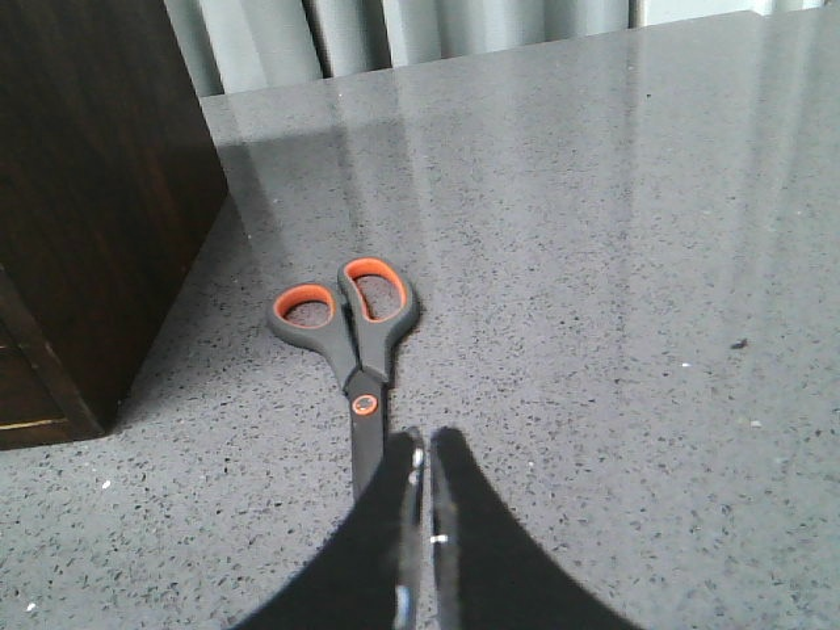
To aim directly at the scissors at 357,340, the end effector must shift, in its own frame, down.
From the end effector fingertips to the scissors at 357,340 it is 8.1 in.
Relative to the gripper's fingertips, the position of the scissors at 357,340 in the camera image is higher.
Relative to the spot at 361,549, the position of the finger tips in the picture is higher.
